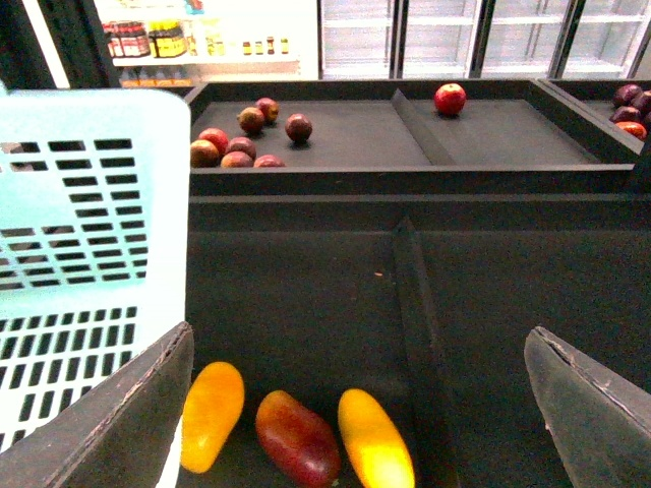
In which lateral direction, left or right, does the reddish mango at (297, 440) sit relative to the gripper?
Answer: Looks like left.
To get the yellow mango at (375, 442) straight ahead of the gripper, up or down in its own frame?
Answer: To aim directly at the yellow mango at (375, 442), the end effector must shift, in its own frame, down.
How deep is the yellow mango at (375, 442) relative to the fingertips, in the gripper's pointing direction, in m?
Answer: The yellow mango at (375, 442) is 0.187 meters ahead.
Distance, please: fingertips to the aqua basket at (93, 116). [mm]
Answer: The fingertips are 274 millimeters from the aqua basket at (93, 116).
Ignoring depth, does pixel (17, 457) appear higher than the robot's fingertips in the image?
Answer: No.
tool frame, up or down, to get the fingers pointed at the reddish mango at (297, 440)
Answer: For pointing at the reddish mango at (297, 440), the required vertical shift in gripper coordinates is down.
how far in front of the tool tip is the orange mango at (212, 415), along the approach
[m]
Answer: 0.207 meters more.
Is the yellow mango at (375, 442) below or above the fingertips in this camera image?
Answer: The yellow mango at (375, 442) appears below the fingertips in the camera image.
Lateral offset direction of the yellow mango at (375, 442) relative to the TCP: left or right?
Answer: Pretty sure it's right.
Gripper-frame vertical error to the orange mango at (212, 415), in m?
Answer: The gripper's vertical error to the orange mango at (212, 415), expressed in its own frame, is 0.301 meters down.
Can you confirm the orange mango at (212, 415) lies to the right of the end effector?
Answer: no
